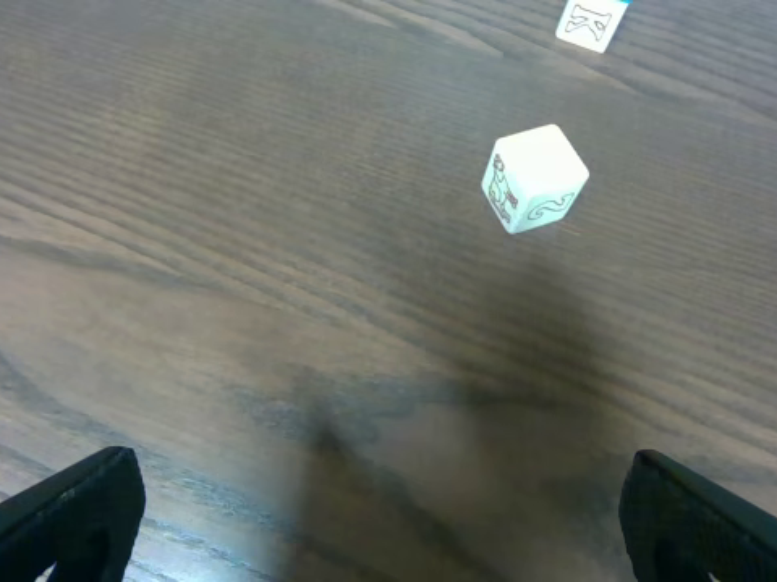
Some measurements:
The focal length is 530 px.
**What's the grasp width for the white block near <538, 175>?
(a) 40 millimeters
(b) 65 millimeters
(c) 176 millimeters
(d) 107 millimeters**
a

